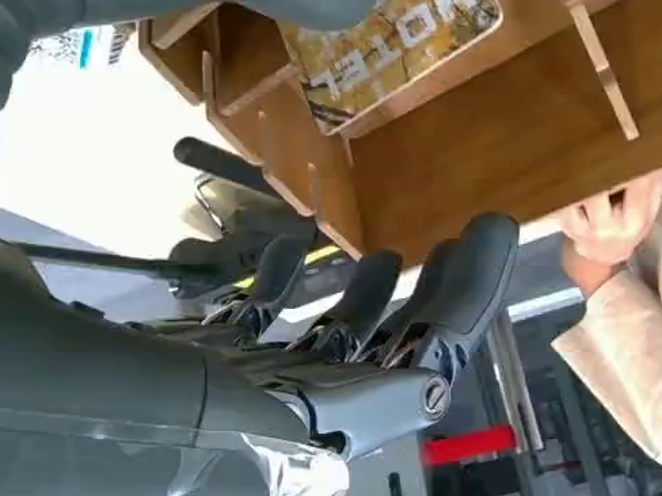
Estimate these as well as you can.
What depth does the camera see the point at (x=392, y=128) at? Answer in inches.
9.1 inches
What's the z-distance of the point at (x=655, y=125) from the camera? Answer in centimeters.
16.8 centimeters
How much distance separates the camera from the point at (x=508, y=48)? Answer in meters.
0.200 meters
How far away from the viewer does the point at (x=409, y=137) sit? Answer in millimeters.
224 millimeters
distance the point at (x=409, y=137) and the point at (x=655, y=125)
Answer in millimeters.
89 millimeters
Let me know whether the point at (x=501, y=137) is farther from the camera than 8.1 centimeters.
yes
